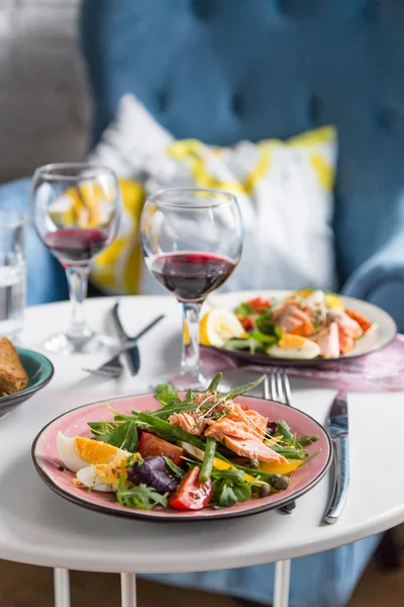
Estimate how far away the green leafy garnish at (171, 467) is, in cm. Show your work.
Opposite edges: (162, 456), (183, 477)
Actual span ≈ 2.7 cm
Span in the image = √((183 - 162)² + (477 - 456)²) = 30 px
Focal length ≈ 840 px
Depth = focal length · actual span / span in the image = 840 · 2.7 / 30 = 75.6 cm
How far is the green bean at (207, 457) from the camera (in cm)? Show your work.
Opposite edges: (212, 438), (203, 483)
Actual span ≈ 4.1 cm
Span in the image = √((212 - 203)² + (483 - 438)²) = 46 px
Depth = focal length · actual span / span in the image = 840 · 4.1 / 46 = 74.9 cm
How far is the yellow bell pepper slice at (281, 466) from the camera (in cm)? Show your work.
Opposite edges: (258, 469), (303, 463)
Actual span ≈ 4.1 cm
Span in the image = √((303 - 258)² + (469 - 463)²) = 45 px
Depth = focal length · actual span / span in the image = 840 · 4.1 / 45 = 76.5 cm
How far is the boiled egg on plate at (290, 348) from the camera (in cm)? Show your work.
Opposite edges: (267, 349), (320, 353)
Actual span ≈ 7.2 cm
Span in the image = √((320 - 267)² + (353 - 349)²) = 53 px
Depth = focal length · actual span / span in the image = 840 · 7.2 / 53 = 114.1 cm
